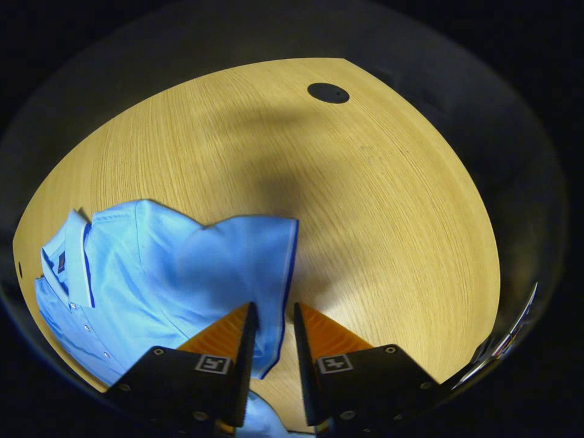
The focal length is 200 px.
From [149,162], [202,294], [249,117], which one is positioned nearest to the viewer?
[202,294]

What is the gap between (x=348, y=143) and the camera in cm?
17.2

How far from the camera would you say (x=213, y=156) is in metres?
0.15

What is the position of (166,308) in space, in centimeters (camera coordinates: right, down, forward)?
(-9.4, 7.9, 11.2)

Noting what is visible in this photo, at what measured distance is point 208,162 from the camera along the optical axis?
0.497 feet

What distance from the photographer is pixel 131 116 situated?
155 millimetres

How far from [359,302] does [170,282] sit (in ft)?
0.49

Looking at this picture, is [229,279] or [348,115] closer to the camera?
[229,279]

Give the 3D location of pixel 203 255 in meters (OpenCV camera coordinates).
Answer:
(-0.065, 0.030, 0.131)

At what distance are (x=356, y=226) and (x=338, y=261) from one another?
3.5cm

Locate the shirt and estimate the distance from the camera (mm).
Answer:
(148,285), 117 mm

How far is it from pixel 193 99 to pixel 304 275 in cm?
24.2

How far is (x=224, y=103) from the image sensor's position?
0.17 m

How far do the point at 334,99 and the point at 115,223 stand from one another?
0.28 m

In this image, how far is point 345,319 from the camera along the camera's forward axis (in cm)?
13.4

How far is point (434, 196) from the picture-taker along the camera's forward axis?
0.558 ft

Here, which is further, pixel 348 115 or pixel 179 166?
pixel 348 115

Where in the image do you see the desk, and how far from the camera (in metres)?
(367, 201), 0.159 metres

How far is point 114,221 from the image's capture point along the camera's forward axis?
12.3 cm
